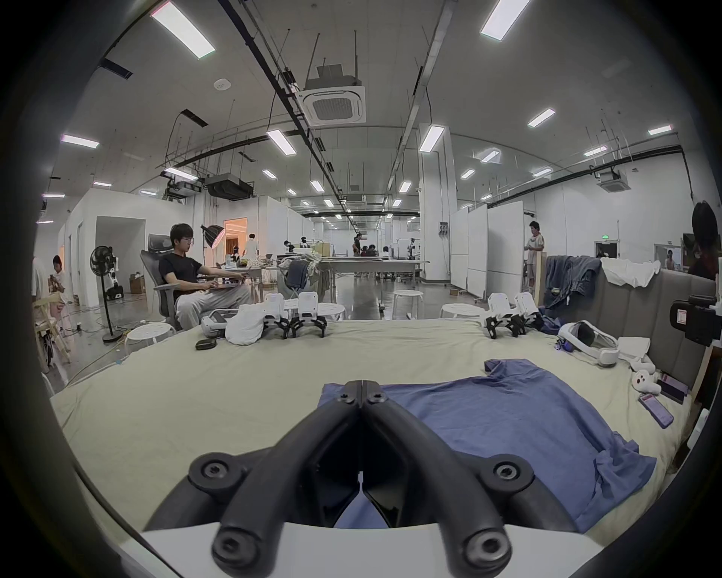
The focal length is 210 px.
Distance from the spot at (341, 233) to the spot at (264, 442)?
A: 3.63 metres B: 7.57 metres C: 0.83 metres D: 1.74 metres
Answer:
B
What's the z-distance of the spot at (341, 233) from the camera?
A: 7.50 metres B: 15.76 metres C: 3.57 metres
Answer:
A
Next: depth of the spot at (329, 173) minus depth of the spot at (480, 297).
A: 3.48 metres B: 2.36 metres
Answer:
A
How far does the camera sit from the spot at (326, 311)?
A: 5.37 metres B: 1.40 metres C: 2.19 metres D: 3.43 metres
Answer:
B
Depth comparison between the spot at (264, 442) and the spot at (440, 302): which is farther?
A: the spot at (264, 442) B: the spot at (440, 302)
Answer:
B
What distance separates the spot at (440, 302) from the spot at (326, 311)?
A: 4.02 metres B: 5.69 metres C: 8.06 metres D: 2.84 metres
Answer:
D
What's the length of the vector from the spot at (314, 112) to the spot at (480, 297)?
A: 18.17 metres B: 8.99 metres C: 4.45 metres
Answer:
C
How far into the scene is the spot at (314, 112), counting from the camera?
A: 2.68 metres B: 6.56 metres C: 4.19 metres
Answer:
A
